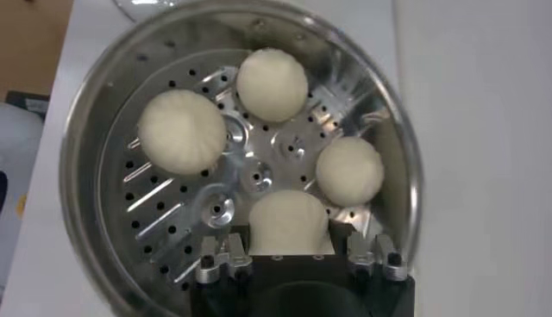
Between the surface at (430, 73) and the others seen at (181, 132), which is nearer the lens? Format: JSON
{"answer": "others seen at (181, 132)"}
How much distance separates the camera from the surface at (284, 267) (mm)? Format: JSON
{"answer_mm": 157}
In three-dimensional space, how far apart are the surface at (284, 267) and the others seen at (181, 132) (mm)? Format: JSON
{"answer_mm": 136}
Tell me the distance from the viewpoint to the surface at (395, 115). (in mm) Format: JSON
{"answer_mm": 303}
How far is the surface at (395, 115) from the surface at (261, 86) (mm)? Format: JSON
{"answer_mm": 146}
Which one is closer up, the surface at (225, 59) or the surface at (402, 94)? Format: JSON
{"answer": "surface at (225, 59)"}
